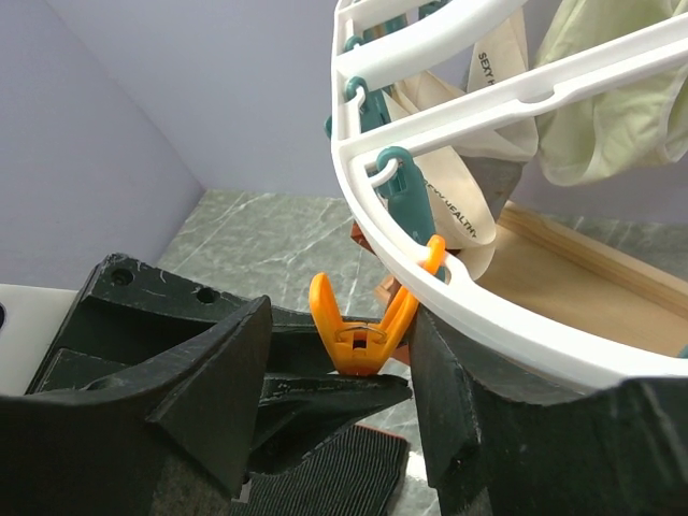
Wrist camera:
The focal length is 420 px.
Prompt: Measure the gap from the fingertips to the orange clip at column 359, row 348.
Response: I estimate 16 millimeters.

